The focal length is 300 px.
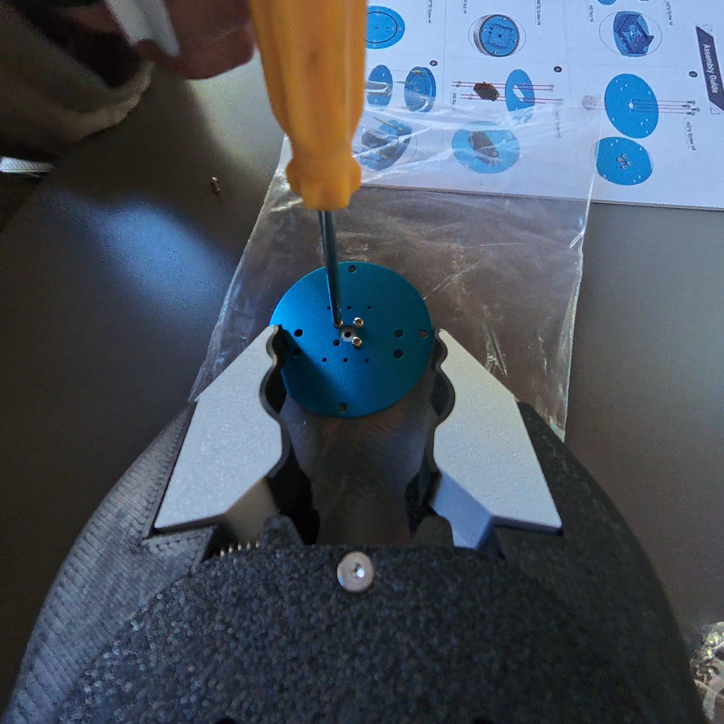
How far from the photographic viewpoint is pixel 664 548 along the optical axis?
12.7 centimetres

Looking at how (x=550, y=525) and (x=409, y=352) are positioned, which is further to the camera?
(x=409, y=352)

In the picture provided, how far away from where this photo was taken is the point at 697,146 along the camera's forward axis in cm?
18.3

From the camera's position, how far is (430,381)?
147mm

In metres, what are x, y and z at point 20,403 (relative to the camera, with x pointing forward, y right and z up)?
(0.144, -0.162, -0.020)

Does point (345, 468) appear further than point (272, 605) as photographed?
Yes

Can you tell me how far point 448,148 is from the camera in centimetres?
18.3

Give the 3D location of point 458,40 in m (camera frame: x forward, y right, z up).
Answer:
(0.205, 0.065, 0.216)

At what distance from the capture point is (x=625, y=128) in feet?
0.611

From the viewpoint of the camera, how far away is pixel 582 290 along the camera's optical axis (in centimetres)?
15.9

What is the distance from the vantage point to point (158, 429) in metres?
0.141

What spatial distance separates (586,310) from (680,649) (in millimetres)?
148

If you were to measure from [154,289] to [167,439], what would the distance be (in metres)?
0.117

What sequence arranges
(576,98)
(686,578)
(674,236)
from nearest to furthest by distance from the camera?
1. (686,578)
2. (674,236)
3. (576,98)

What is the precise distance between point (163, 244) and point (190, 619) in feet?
0.590

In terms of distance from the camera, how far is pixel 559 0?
212 mm

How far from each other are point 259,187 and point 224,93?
0.261ft
